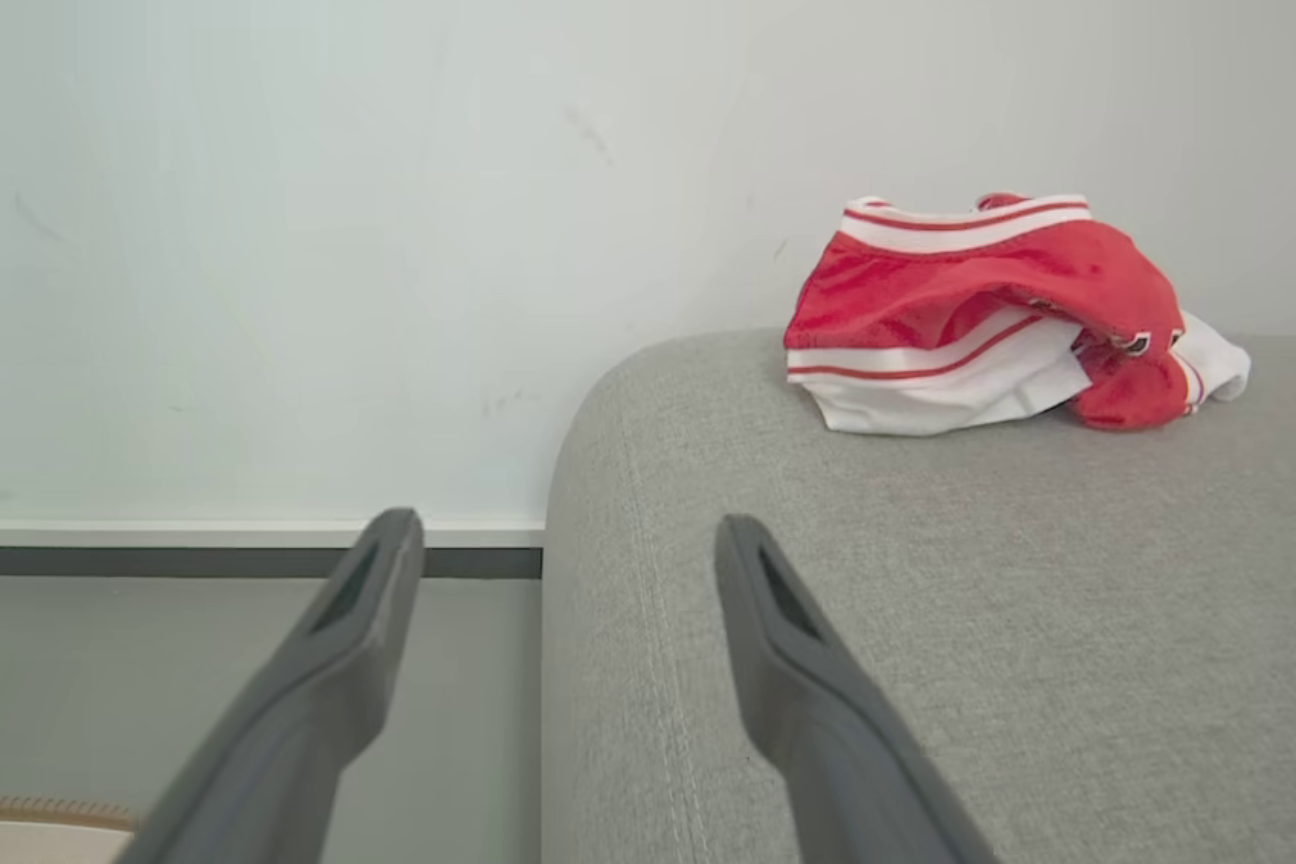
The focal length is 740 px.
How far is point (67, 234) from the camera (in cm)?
57.4
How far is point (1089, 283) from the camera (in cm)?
28.8
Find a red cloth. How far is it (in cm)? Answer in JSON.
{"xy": [880, 272], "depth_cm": 35.1}
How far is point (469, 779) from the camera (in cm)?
59.7
